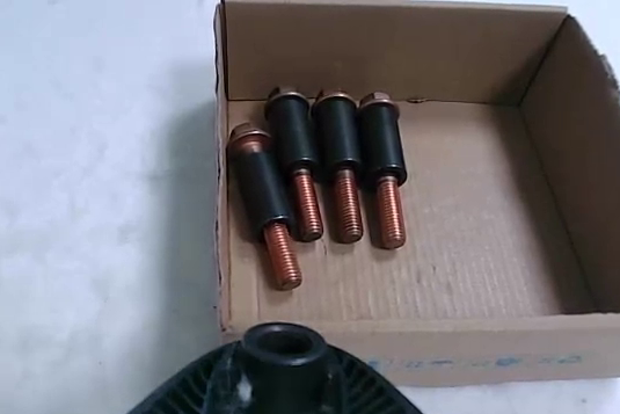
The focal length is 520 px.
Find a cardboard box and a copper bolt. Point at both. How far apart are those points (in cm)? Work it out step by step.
Cardboard box: pixel (525, 277), depth ~ 21.4 cm
Copper bolt: pixel (388, 191), depth ~ 21.7 cm
Gap across the image ~ 6.6 cm
Depth gap = 21.7 - 21.4 = 0.3 cm
Distance = sqrt(gap across the image**2 + depth gap**2) = sqrt(6.6**2 + 0.3**2) = 6.6 cm
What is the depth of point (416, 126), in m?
0.249
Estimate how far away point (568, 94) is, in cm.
22.8
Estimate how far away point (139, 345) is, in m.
0.188
